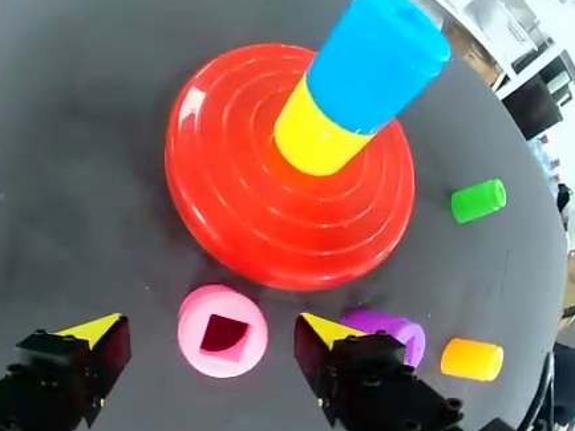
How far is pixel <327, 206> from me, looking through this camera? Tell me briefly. About 153 millimeters from the camera.
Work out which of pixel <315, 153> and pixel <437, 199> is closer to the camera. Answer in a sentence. Pretty sure it's pixel <315, 153>.
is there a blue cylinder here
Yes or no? yes
